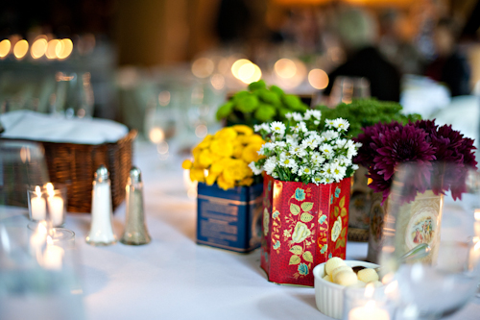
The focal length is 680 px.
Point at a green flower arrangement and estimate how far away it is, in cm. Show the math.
Pixel: (367, 113)
Edges: (322, 114), (419, 114)
Apparent size = 419 - 322 = 97 px
Actual size ≈ 14.2 cm
Depth = focal length * actual size / apparent size = 680 * 14.2 / 97 = 99.5 cm
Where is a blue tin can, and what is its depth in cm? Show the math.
Pixel: (229, 217)
Edges: (197, 201), (260, 232)
Apparent size = sqrt((260 - 197)^2 + (232 - 201)^2) = 70 px
Actual size ≈ 9.9 cm
Depth = focal length * actual size / apparent size = 680 * 9.9 / 70 = 96.2 cm
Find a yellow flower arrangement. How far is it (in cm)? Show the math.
Pixel: (226, 158)
Edges: (190, 175), (262, 139)
Apparent size = sqrt((262 - 190)^2 + (175 - 139)^2) = 80 px
Actual size ≈ 11.1 cm
Depth = focal length * actual size / apparent size = 680 * 11.1 / 80 = 94.3 cm
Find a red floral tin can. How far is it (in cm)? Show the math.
Pixel: (302, 228)
Edges: (276, 283), (323, 184)
Apparent size = sqrt((323 - 276)^2 + (283 - 184)^2) = 110 px
Actual size ≈ 13.6 cm
Depth = focal length * actual size / apparent size = 680 * 13.6 / 110 = 84.1 cm
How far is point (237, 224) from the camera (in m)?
0.95
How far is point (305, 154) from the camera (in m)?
0.83
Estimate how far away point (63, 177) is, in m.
1.08
